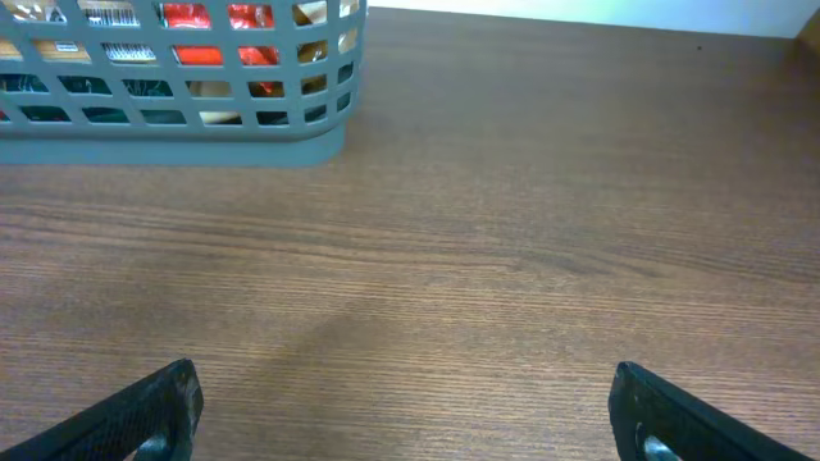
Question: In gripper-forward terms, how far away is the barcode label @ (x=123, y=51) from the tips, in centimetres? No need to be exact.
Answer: 18

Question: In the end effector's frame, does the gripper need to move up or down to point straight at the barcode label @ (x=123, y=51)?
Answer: up

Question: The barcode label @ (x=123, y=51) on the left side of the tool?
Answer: Yes

